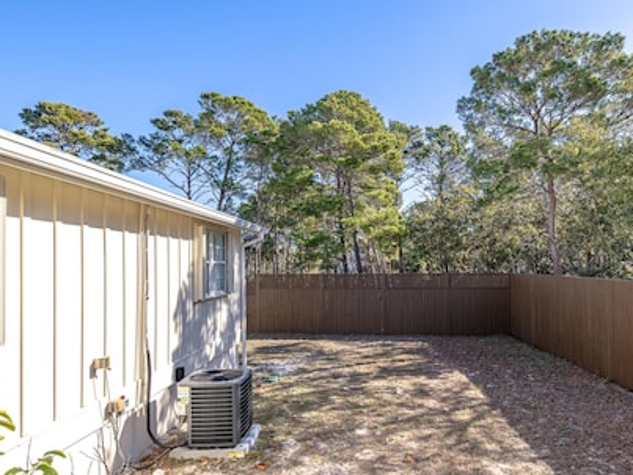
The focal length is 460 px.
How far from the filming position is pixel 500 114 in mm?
12269

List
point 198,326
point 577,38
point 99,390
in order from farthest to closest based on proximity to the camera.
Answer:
point 577,38 > point 198,326 > point 99,390

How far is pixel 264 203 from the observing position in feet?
60.4

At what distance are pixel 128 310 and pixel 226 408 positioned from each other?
1239mm

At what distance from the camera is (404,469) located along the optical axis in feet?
12.3

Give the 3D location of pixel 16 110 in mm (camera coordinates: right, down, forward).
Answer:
(-12009, -5039, 21262)

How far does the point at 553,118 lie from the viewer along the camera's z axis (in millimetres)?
11749

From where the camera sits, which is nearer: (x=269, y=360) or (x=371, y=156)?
(x=269, y=360)

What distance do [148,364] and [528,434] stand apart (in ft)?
12.5

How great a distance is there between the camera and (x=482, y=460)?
3.81 m

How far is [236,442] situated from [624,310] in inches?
213

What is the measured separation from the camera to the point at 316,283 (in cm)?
1251

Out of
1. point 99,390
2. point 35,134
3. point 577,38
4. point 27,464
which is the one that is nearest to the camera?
point 27,464

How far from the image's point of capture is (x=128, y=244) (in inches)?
172

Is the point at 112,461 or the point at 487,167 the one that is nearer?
the point at 112,461

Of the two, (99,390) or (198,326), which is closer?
(99,390)

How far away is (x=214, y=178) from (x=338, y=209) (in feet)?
25.9

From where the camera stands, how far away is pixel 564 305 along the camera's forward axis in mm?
7892

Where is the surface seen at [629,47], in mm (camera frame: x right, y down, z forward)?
(7780, -4718, 10878)

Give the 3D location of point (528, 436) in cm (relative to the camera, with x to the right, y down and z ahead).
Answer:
(215, 202, 429)

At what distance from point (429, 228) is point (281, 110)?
279 inches

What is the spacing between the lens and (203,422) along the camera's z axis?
436 centimetres

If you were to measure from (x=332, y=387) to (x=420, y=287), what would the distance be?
5.80 meters
